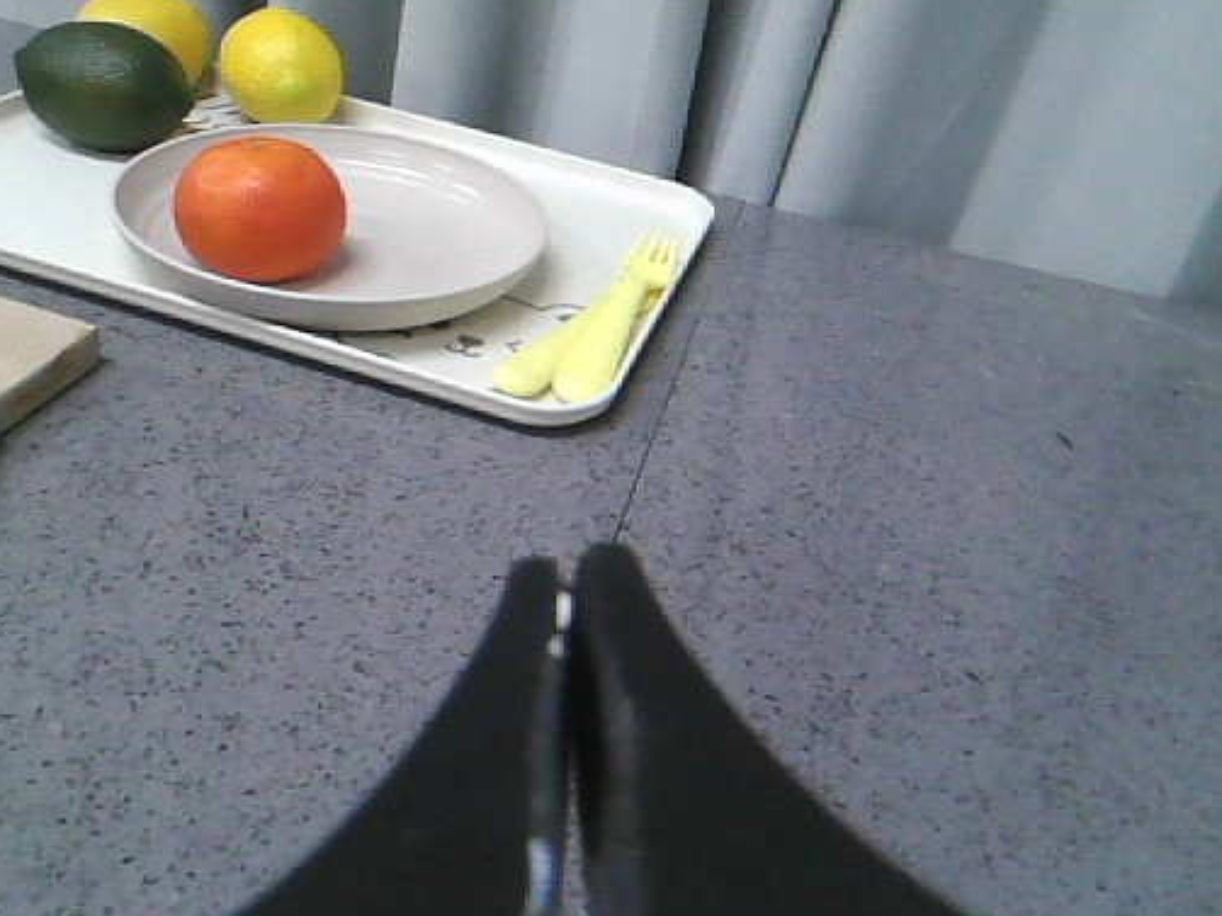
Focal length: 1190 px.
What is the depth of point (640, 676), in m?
0.088
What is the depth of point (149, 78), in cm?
61.1
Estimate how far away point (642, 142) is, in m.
0.733
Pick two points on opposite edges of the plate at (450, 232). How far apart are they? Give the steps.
Real size ≈ 19.5 cm
Opposite edges: (116, 204), (543, 251)
Size in the image = √((543 − 116)² + (251 − 204)²) = 430 px
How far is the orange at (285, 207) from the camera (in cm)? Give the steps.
Real size ≈ 7.1 cm
Opposite edges: (173, 207), (346, 207)
Size in the image = 346 − 173 = 173 px
Depth = focal length × real size ÷ size in the image = 1190 × 7.1 ÷ 173 = 48.8 cm
